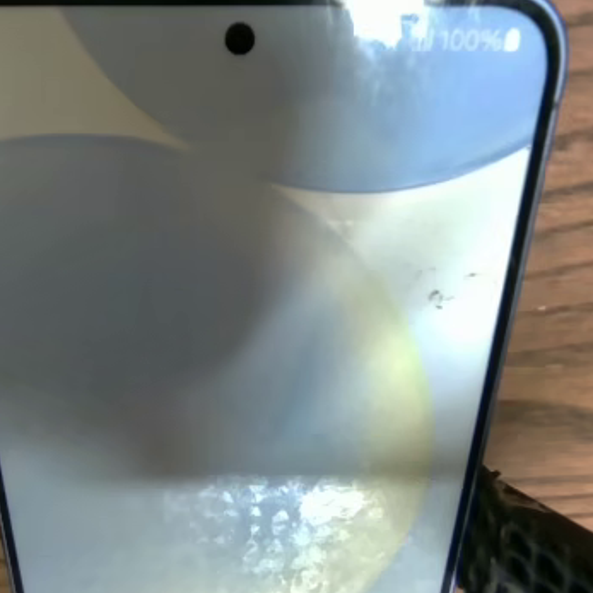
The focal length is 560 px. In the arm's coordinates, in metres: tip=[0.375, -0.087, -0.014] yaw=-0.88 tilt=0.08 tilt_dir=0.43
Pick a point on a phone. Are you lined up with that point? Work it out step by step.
Phone: at (238, 168)
Going straight down, the gripper lands at: (213, 501)
Error right in the image: about 0.003 m
Error up in the image: about 0.057 m
Image right, in the arm's axes = (cos(yaw), sin(yaw)) = (cos(-0.88), sin(-0.88)) = (0.637, -0.771)
Image up, in the arm's axes = (-sin(yaw), cos(yaw)) = (0.771, 0.637)
Move = error right * image right + error up * image up = 0.003 * (0.637, -0.771) + 0.057 * (0.771, 0.637) = (0.046, 0.034) m
New position = tip + move = (0.375, -0.087) + (0.046, 0.034) = (0.421, -0.053) m
Length of the move = sqrt(0.046^2 + 0.034^2) = 0.057 m
Lined up (within 0.02 m)? 0.057 >= 0.02, so no
